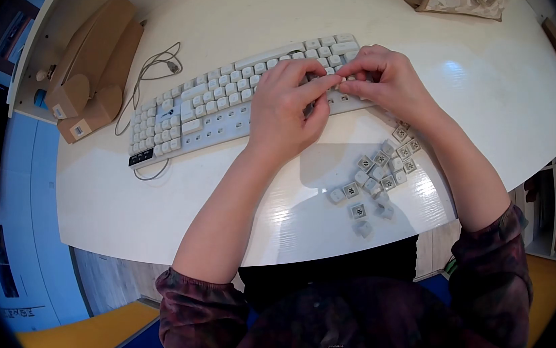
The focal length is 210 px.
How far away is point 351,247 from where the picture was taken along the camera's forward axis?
0.240 m

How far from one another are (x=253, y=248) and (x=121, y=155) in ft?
1.058

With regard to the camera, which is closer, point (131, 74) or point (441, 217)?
point (441, 217)

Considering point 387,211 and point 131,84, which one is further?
point 131,84

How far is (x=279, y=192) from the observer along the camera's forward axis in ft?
0.868

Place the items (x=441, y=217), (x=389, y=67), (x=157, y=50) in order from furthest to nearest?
(x=157, y=50) → (x=441, y=217) → (x=389, y=67)

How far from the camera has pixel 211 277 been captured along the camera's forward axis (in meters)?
0.226

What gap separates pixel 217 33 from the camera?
0.317 meters

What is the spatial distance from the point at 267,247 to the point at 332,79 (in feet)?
0.737

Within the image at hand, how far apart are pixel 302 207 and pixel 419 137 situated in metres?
0.180

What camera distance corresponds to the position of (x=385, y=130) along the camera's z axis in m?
0.241

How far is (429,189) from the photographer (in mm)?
217

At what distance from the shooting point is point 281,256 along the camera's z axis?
259 millimetres

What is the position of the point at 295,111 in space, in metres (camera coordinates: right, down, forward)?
(0.018, -0.062, 0.200)

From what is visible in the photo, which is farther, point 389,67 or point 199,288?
point 199,288

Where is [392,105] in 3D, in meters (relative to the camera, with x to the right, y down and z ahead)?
(0.124, -0.071, 0.188)

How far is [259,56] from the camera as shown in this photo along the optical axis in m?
0.268

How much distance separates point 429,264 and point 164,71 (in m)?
1.300

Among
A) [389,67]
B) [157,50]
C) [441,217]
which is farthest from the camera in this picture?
[157,50]

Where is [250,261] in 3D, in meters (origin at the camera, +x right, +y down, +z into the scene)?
(-0.038, 0.123, 0.270)

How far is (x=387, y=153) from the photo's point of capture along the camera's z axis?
230 millimetres

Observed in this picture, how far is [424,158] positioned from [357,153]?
0.315 feet

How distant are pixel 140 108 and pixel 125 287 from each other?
1831 millimetres
